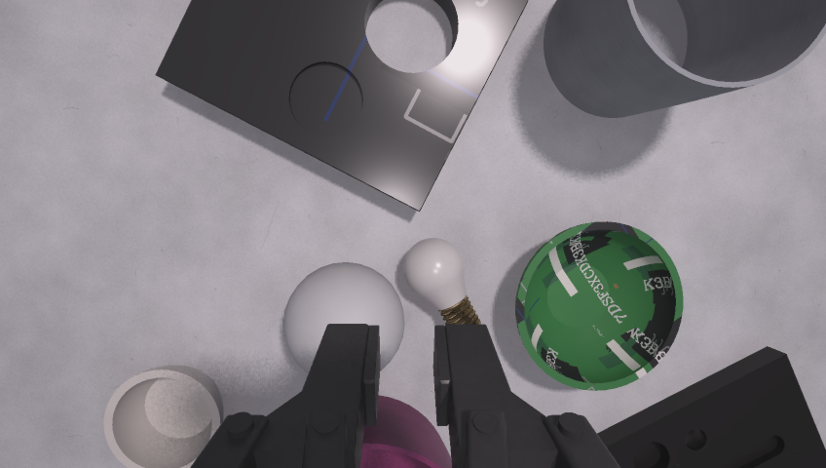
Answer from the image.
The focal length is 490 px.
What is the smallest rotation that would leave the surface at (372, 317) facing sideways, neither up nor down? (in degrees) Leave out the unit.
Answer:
55
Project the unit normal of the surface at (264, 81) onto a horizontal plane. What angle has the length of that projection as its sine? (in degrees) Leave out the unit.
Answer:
0
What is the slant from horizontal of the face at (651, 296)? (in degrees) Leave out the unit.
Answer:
53
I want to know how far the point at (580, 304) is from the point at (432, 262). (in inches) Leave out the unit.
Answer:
3.6
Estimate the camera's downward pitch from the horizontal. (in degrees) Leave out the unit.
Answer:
84
